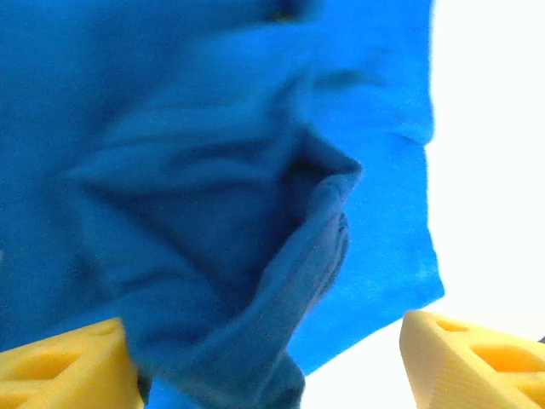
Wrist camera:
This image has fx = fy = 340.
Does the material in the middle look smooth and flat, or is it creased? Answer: It looks creased, with soft folds bunched up in it.
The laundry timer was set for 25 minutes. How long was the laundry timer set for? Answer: 25 minutes
Are the camera and the t-shirt near (171, 128) separated by more than 0.06 meters? Reply YES or NO. Answer: YES.
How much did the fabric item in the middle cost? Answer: I can't tell its price from the photo.
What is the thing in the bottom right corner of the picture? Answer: It looks like a yellow gripper finger with openings in it.
Do you think point (108, 123) or point (450, 138) is closer to the camera? Answer: Point (108, 123).
